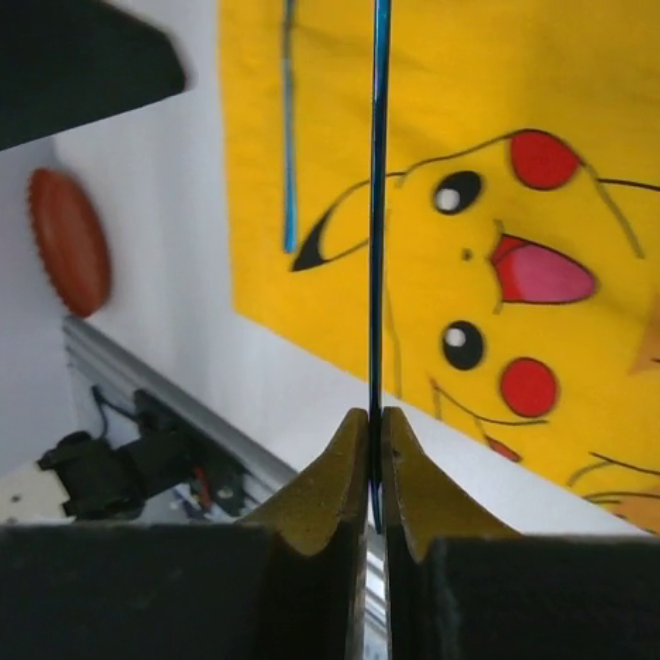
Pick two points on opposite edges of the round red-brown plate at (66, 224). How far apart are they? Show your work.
Actual span ≈ 16.5 cm
Edge pixels: (50, 170), (91, 314)
Span in the image = √((91 − 50)² + (314 − 170)²) = 150 px
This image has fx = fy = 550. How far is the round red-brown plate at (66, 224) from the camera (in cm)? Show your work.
Distance = focal length × actual span ÷ span in the image = 550 × 16.5 ÷ 150 = 60.5 cm
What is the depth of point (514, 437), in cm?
31.6
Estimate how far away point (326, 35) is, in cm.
31.4
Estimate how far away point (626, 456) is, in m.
0.274
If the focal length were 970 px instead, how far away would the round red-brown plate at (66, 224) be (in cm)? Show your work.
Distance = focal length × actual span ÷ span in the image = 970 × 16.5 ÷ 150 = 106.7 cm
